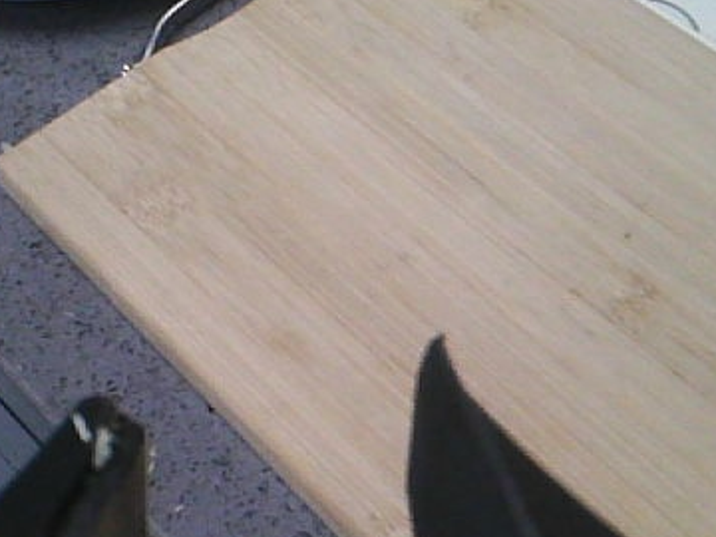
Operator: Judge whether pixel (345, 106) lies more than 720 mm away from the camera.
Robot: Nope.
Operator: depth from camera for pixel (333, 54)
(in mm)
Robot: 374
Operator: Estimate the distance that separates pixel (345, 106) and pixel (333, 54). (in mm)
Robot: 25
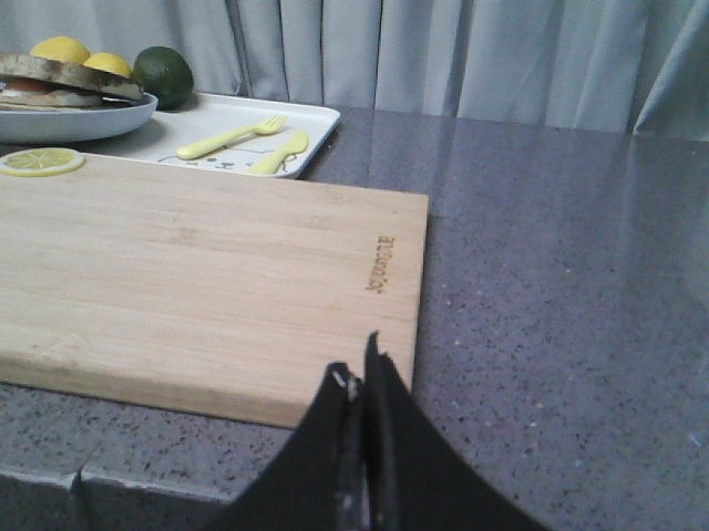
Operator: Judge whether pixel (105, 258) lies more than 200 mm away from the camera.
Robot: Yep.
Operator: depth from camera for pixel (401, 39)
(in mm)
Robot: 707
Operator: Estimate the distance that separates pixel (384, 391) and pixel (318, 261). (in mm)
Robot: 216
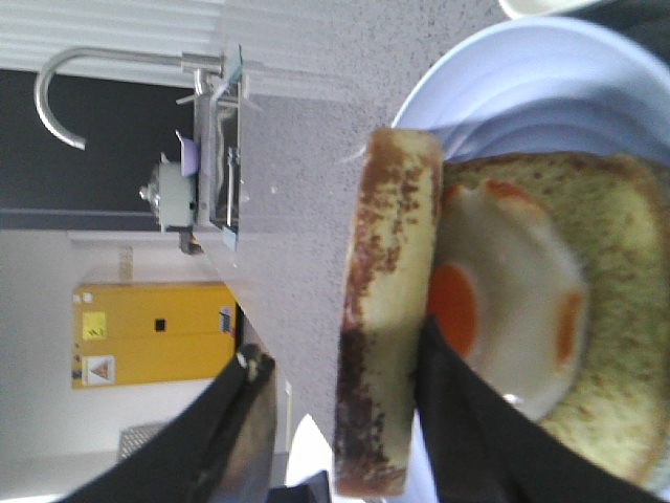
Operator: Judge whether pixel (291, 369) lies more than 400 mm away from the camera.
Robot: Yep.
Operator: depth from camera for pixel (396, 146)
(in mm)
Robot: 122
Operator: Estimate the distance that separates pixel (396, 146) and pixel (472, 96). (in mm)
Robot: 100
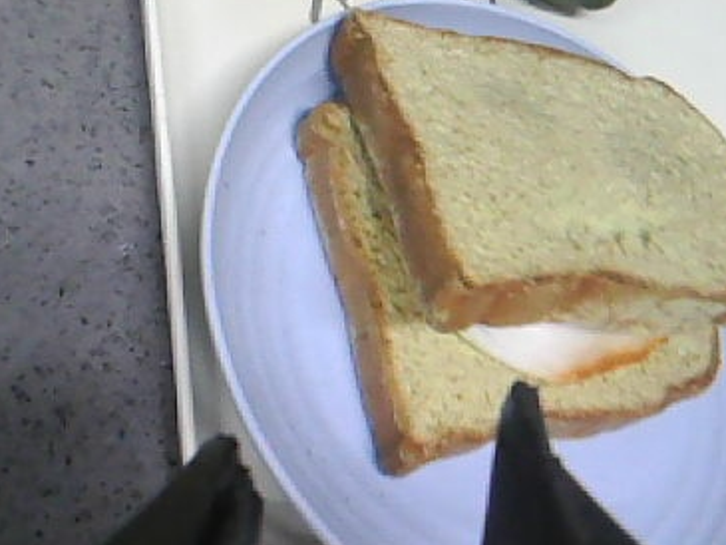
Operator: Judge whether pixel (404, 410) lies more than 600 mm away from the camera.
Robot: Nope.
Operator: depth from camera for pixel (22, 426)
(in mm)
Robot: 261
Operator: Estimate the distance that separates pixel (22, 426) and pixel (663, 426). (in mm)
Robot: 207
